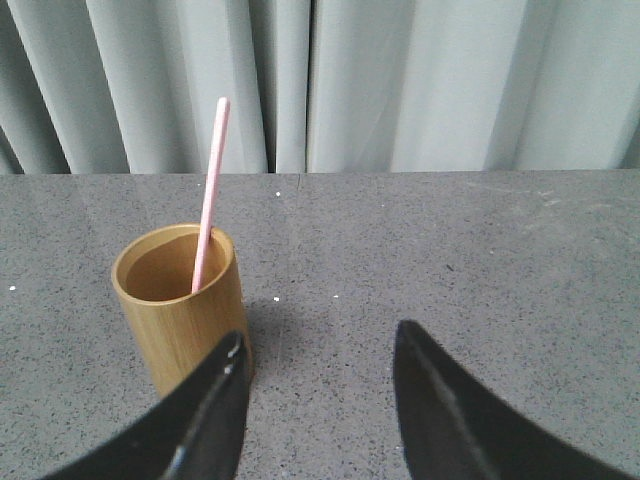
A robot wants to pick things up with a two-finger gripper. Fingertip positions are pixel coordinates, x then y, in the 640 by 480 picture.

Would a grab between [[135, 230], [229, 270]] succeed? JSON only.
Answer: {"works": false, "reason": "finger_hits_object"}

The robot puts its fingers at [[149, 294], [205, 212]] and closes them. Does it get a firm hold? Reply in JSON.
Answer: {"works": false, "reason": "finger_hits_object"}

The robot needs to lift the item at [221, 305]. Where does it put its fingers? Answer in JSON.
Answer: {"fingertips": [[115, 253], [244, 245]]}

